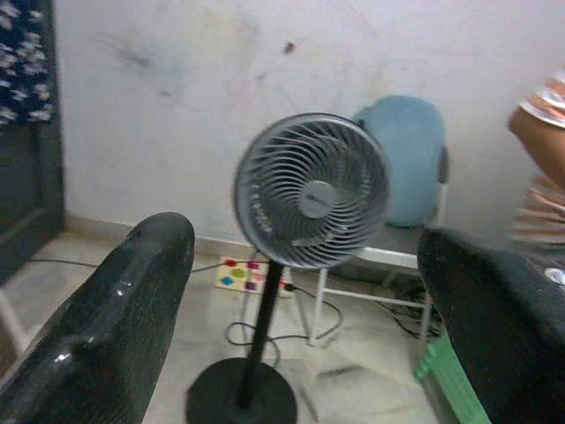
Could you work out the distance between the surface at column 411, row 382 and the surface at column 322, row 312 (m)? Answer in JSON.
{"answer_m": 0.36}
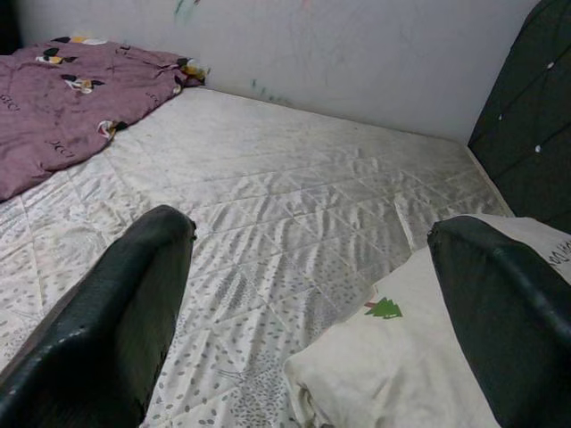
Could you work out the distance between the surface at column 545, row 23 and the surface at column 273, row 325 (m)? Answer in JSON.
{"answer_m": 1.11}
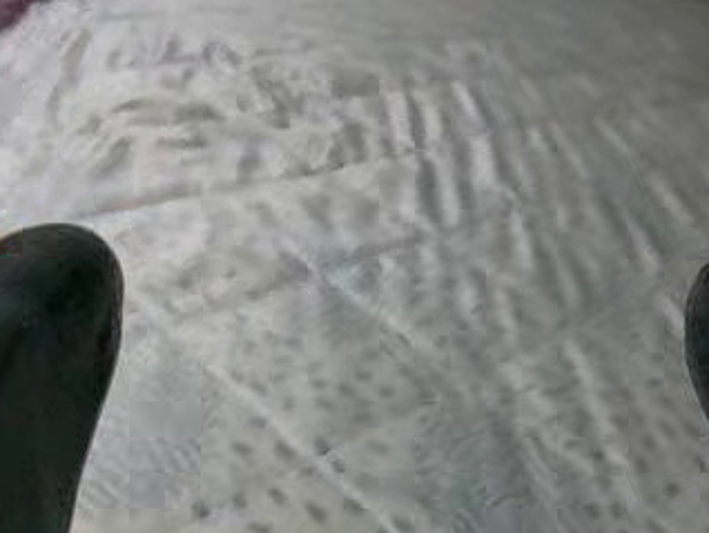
Could you work out the distance between the surface at column 355, row 50 and the surface at column 571, row 411 (m)? Answer in JSON.
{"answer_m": 0.50}
